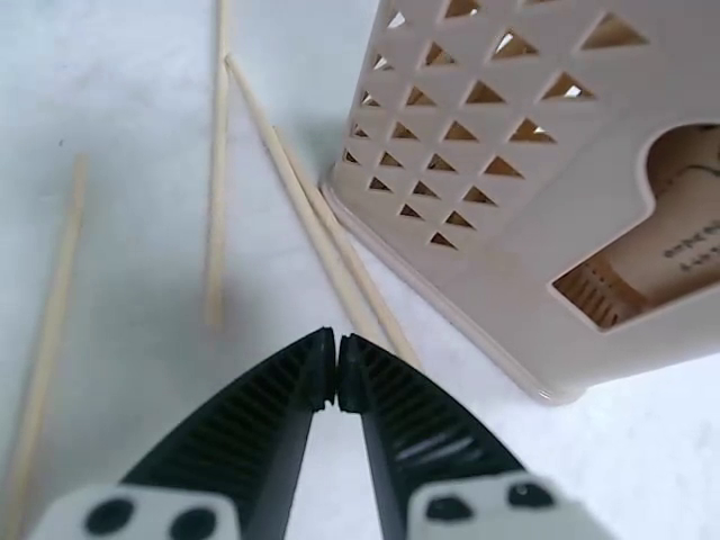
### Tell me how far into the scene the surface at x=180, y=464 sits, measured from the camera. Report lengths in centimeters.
around 8.6 centimeters

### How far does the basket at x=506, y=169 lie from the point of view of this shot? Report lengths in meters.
around 0.154 meters

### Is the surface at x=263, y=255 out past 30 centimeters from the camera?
no

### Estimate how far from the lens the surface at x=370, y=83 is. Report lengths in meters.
around 0.169 meters

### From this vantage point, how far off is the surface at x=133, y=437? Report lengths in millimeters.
around 176 millimeters

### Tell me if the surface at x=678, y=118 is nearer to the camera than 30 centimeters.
yes

